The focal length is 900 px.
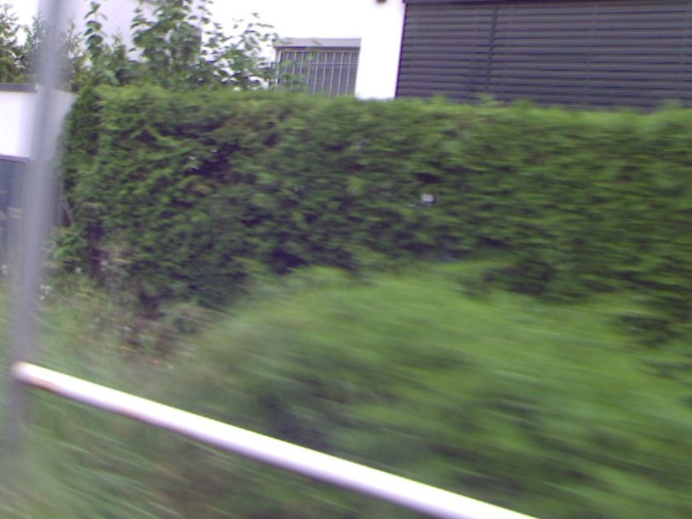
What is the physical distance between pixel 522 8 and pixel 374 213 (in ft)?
16.6

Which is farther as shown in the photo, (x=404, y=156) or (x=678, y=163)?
(x=404, y=156)

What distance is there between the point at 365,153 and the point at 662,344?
203 cm

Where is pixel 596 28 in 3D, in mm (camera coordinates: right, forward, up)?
(2549, 9674, 2314)

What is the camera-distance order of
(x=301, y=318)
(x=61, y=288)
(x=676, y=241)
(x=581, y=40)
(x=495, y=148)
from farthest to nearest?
(x=581, y=40) > (x=61, y=288) > (x=301, y=318) > (x=495, y=148) > (x=676, y=241)

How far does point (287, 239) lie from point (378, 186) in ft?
2.82

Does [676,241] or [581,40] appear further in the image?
[581,40]

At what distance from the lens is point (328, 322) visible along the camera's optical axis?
620 cm

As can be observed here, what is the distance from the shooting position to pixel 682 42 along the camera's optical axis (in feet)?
30.3

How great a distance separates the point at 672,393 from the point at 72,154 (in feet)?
16.6

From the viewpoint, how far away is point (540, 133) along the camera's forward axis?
538 centimetres

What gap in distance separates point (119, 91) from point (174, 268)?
4.97ft

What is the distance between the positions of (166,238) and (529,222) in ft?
9.34

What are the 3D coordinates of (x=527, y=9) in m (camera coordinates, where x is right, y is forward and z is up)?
(1.94, 10.01, 2.62)

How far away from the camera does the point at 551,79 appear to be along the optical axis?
9.91m

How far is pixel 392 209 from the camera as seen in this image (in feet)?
19.2

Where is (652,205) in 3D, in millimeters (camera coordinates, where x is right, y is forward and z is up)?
(1574, 5026, 287)

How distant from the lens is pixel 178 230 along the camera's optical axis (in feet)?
22.4

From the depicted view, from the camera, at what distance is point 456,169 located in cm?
562

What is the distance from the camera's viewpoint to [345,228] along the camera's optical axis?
6010 millimetres

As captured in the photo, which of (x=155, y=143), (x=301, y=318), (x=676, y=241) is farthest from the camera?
(x=155, y=143)

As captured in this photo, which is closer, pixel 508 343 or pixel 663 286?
pixel 663 286

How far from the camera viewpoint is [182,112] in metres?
6.93
